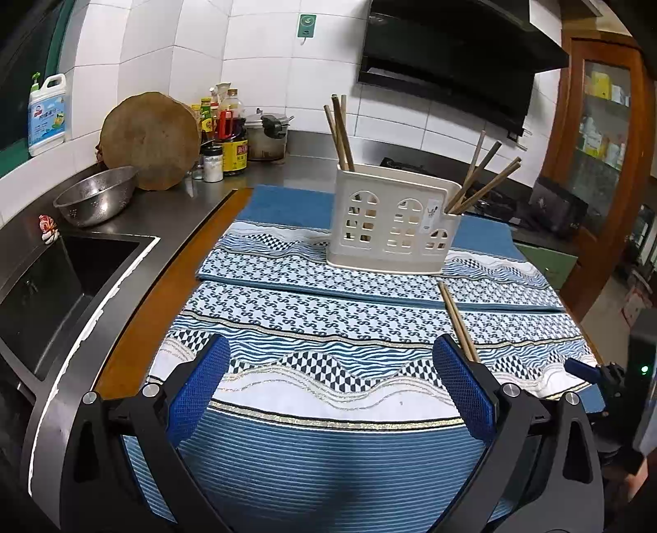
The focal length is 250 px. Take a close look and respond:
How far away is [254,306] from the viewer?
0.955ft

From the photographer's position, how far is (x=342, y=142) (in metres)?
0.31

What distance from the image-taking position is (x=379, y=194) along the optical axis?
1.012ft

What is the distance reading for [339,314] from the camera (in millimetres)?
299

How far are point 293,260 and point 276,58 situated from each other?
3.389 ft

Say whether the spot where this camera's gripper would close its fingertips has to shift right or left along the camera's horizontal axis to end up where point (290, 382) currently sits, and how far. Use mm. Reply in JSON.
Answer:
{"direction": "left", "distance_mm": 39}

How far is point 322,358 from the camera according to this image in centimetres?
24.6

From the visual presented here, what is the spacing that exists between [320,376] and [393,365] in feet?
0.26

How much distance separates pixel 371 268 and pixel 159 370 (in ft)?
1.02

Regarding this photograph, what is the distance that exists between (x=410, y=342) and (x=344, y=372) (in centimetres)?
9.0

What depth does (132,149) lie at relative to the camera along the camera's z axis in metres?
0.51

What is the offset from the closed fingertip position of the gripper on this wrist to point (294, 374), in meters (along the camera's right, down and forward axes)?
(-0.035, 0.071, 0.097)

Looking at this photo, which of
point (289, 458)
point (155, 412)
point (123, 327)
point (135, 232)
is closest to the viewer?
point (155, 412)

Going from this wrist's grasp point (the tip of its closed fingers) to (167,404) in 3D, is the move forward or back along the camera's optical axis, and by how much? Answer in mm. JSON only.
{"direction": "back", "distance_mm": 72}

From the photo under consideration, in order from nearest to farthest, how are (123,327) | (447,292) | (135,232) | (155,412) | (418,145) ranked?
(155,412), (123,327), (447,292), (135,232), (418,145)

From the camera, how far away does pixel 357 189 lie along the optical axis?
0.31 meters

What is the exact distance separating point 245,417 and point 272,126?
82.9 centimetres

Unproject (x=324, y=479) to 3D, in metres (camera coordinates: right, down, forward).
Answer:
(-0.005, 0.170, 0.148)

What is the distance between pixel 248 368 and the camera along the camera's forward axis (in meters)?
0.22

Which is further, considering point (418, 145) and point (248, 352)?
point (418, 145)

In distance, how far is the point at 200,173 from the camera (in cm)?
69.3

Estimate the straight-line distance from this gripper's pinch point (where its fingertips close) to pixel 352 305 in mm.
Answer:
190

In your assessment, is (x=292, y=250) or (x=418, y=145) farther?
(x=418, y=145)

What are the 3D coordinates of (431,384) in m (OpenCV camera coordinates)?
(0.106, 0.126, 0.230)

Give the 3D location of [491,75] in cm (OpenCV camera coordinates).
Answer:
(75.2, -89.2, 75.1)

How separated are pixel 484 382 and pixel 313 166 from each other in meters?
0.99
